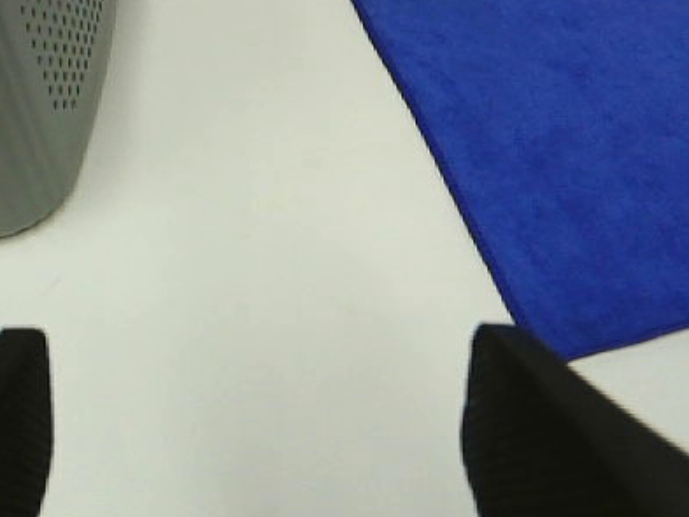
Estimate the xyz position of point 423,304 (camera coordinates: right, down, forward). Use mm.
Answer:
(37, 21, 424)

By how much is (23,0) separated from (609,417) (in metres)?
0.345

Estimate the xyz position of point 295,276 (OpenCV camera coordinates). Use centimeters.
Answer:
(-2.4, 0.9, 43.3)

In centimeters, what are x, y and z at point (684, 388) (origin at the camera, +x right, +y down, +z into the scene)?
(14.5, 5.4, 40.2)

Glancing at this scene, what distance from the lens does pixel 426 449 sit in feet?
1.262

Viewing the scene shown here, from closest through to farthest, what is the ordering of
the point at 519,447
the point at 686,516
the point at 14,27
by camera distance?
the point at 686,516 < the point at 519,447 < the point at 14,27

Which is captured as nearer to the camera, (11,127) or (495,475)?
(495,475)

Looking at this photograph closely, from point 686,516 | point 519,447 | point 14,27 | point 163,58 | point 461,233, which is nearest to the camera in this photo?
point 686,516

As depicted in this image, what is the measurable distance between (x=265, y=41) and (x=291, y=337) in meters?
0.210

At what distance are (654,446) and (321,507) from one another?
29.2cm

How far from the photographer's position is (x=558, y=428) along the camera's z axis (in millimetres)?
96

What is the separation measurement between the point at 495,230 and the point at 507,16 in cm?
16.4

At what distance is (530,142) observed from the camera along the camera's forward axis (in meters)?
0.479

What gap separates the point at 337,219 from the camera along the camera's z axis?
0.452 metres

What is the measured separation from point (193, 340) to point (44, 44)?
160mm

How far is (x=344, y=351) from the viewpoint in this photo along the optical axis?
1.344ft

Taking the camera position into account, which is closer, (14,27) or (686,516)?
(686,516)

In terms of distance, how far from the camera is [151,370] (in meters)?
0.404

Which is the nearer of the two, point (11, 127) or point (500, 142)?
point (11, 127)

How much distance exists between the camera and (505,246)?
44.1cm

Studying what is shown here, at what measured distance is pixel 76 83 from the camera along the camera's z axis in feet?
1.471

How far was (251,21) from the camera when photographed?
0.541m

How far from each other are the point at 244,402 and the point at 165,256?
9.1cm
